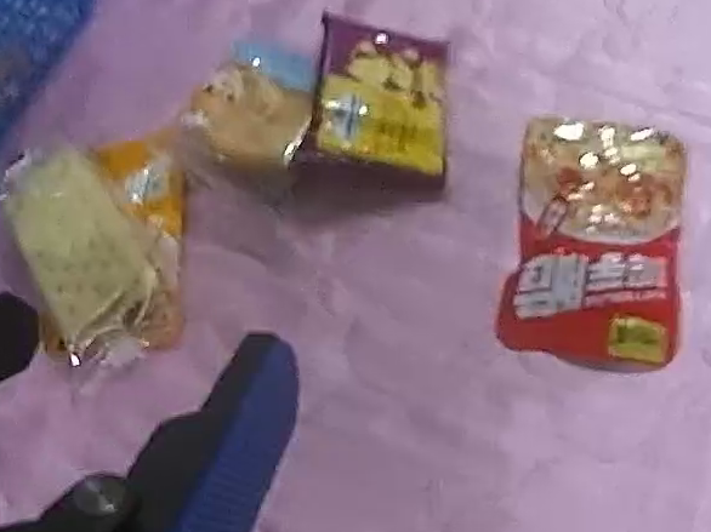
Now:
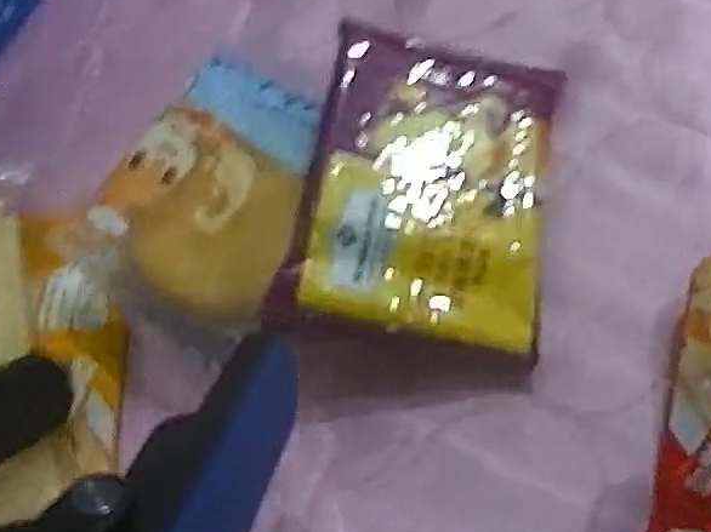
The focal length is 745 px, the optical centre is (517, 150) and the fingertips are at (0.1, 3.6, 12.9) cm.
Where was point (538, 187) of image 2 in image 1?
[440, 96]
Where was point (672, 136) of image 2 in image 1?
[514, 70]
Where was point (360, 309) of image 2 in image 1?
[349, 152]
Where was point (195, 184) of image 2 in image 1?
[247, 100]
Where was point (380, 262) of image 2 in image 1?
[358, 129]
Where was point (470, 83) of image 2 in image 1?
[398, 43]
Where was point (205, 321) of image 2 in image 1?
[254, 175]
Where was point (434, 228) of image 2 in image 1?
[386, 112]
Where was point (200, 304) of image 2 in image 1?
[255, 157]
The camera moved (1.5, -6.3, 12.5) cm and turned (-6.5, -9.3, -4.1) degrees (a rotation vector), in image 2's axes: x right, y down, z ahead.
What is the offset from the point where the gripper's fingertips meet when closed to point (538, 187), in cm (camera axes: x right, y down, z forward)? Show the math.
Same point in image 1: (440, 96)
Lens distortion: small
Without the rotation = (440, 96) rotated by (6.5, 9.3, 4.1) degrees = (568, 9)
Parallax in y = 9 − 187 = -178 px
Pixels from centre = 9 − 150 = -141 px
Depth = (focal length × move down − pixels from centre × move ahead) / parallax = (745 × (-6.3) − (-141) × 12.5) / (-178) = (-4693.5 − (-1762.5)) / (-178) = -2931 / (-178) = 16.5 cm
Right of the camera = (x − centre x) × depth / focal length = (538 − 517) × 16.5 / 745 = 0.5 cm
Down from the camera = (y − centre y) × depth / focal length = (187 − 150) × 16.5 / 745 = 0.8 cm
From the fingertips = (right, down, depth) − fingertips = (0.5, 0.8, 16.5) − (0.1, 3.6, 12.9) = (0.4, -2.8, 3.6) cm
Would closing now pinch that exact spot? no
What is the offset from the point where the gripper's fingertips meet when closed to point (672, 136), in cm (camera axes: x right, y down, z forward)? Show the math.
Same point in image 1: (514, 70)
Lens distortion: small
Without the rotation = (514, 70) rotated by (6.5, 9.3, 4.1) degrees = (646, -14)
Parallax in y = -14 − 136 = -150 px
Pixels from centre = -14 − 150 = -164 px
Depth = (focal length × move down − pixels from centre × move ahead) / parallax = (745 × (-6.3) − (-164) × 12.5) / (-150) = (-4693.5 − (-2050)) / (-150) = -2643.5 / (-150) = 17.6 cm
Right of the camera = (x − centre x) × depth / focal length = (672 − 517) × 17.6 / 745 = 3.7 cm
Down from the camera = (y − centre y) × depth / focal length = (136 − 150) × 17.6 / 745 = -0.3 cm
From the fingertips = (right, down, depth) − fingertips = (3.7, -0.3, 17.6) − (0.1, 3.6, 12.9) = (3.6, -3.9, 4.7) cm
Would closing now pinch that exact spot? no
